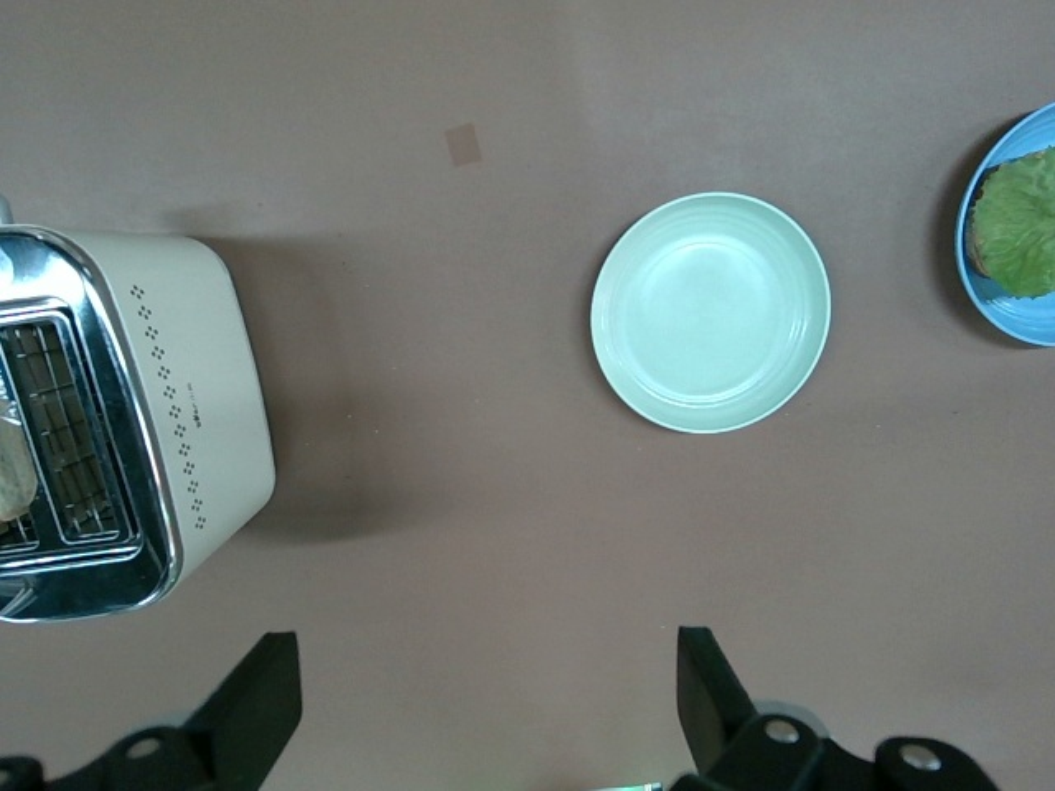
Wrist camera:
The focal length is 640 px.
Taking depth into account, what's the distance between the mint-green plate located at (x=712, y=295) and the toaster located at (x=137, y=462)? Somewhere around 44.3 centimetres.
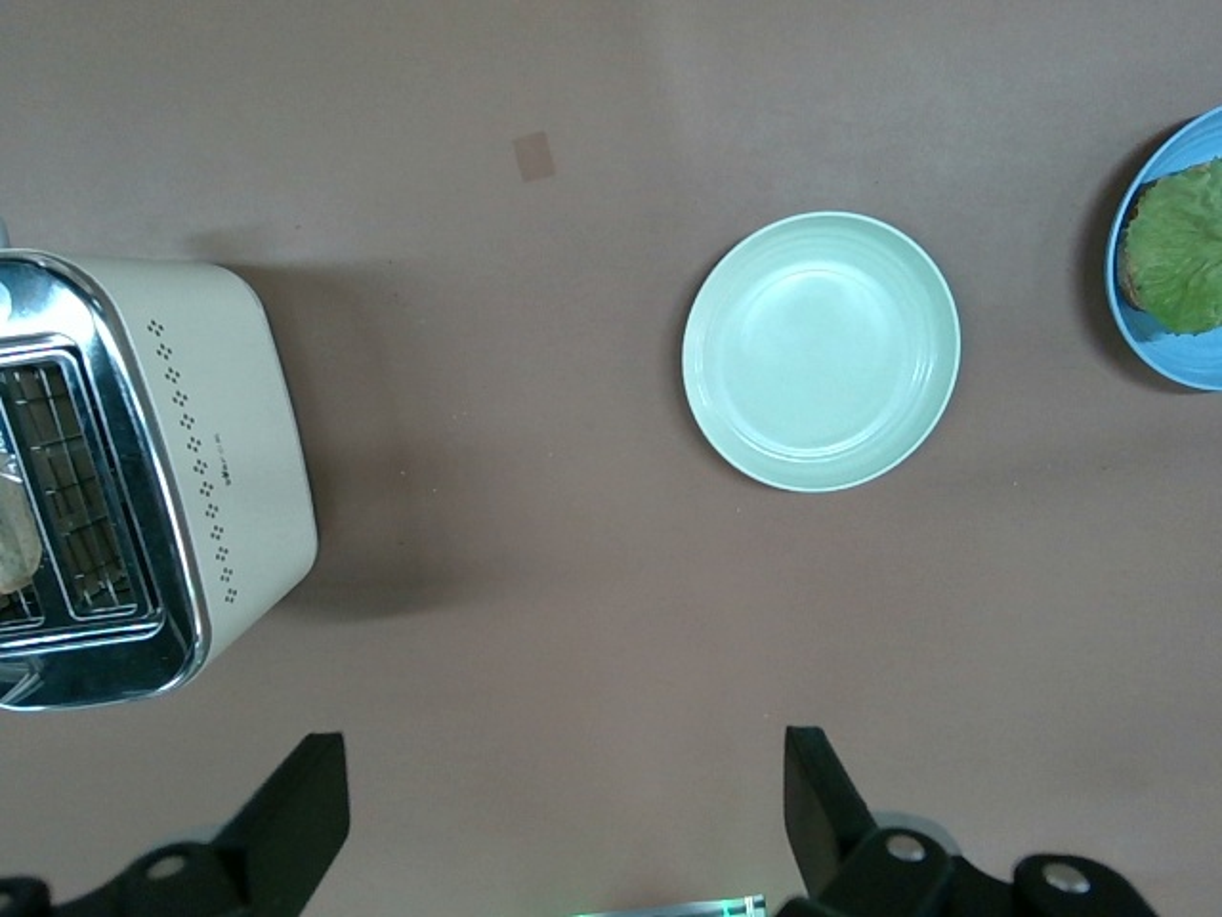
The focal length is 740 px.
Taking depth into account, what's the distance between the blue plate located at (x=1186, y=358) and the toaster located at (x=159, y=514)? Somewhere around 68.6 centimetres.
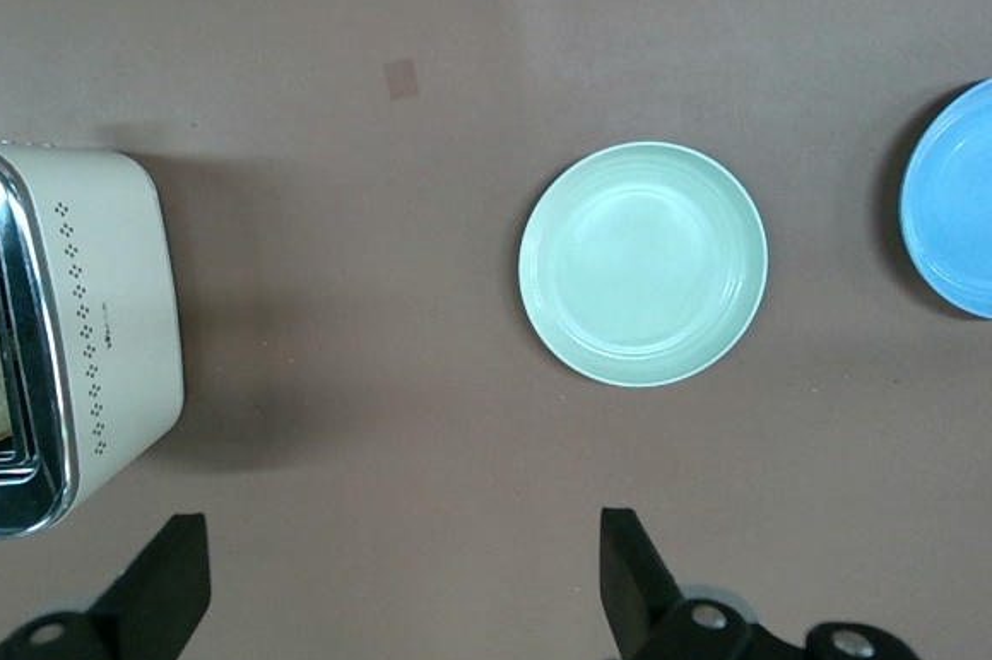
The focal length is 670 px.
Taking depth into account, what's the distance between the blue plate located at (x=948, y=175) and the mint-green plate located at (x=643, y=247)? Somewhere around 24.7 centimetres.
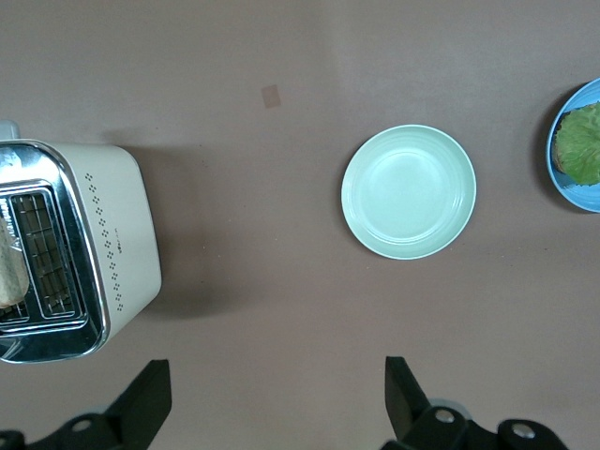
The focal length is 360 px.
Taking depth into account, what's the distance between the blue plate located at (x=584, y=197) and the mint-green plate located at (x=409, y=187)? Somewhere around 26.5 centimetres.
